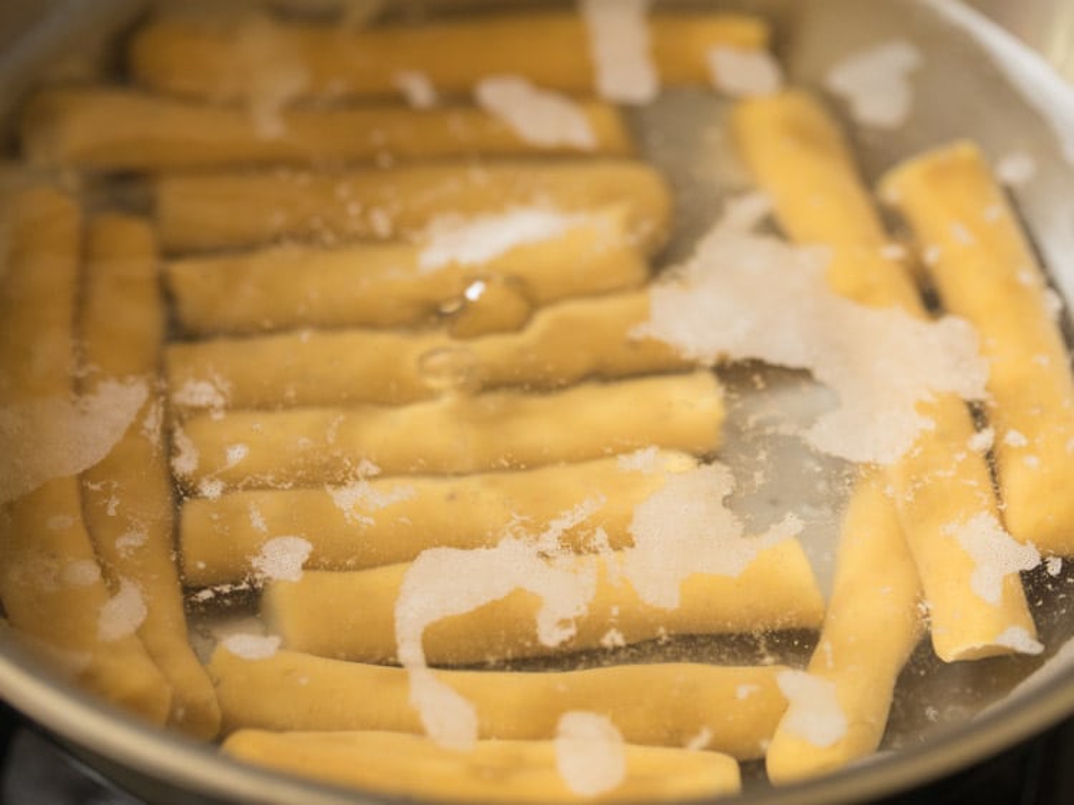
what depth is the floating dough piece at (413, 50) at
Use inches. roughly 19.3 inches
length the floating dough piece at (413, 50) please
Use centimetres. roughly 15.0 centimetres
